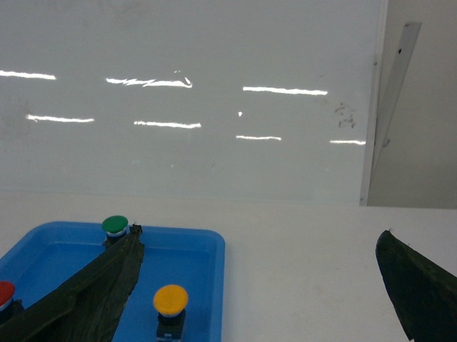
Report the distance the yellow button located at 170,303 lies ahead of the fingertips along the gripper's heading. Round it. 13 cm
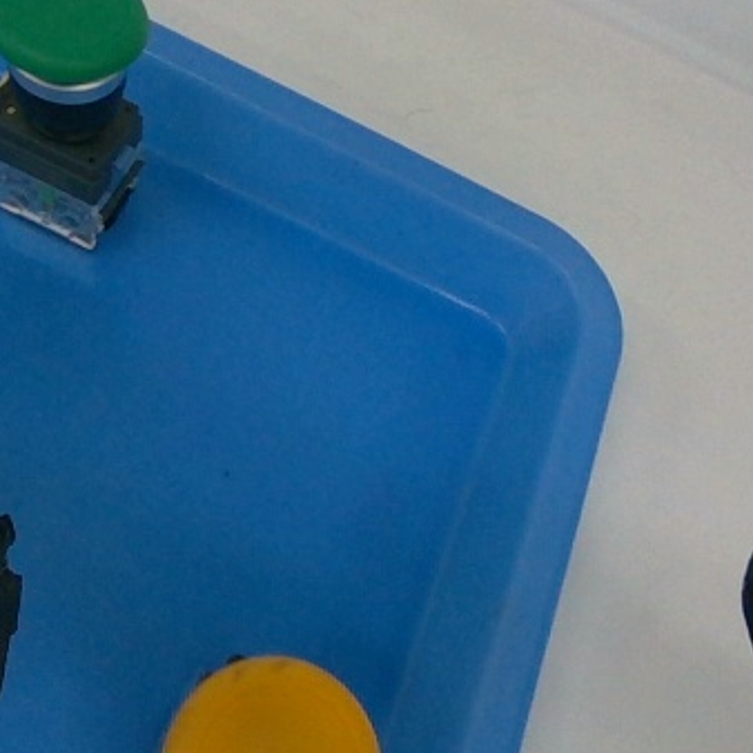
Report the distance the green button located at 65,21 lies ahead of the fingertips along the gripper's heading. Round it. 14 cm
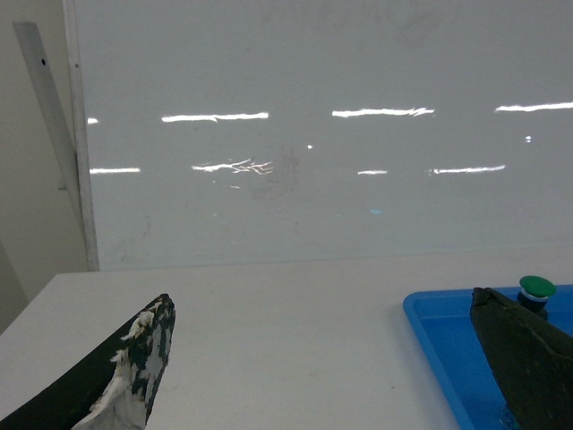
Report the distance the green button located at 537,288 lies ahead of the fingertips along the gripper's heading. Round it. 26 cm
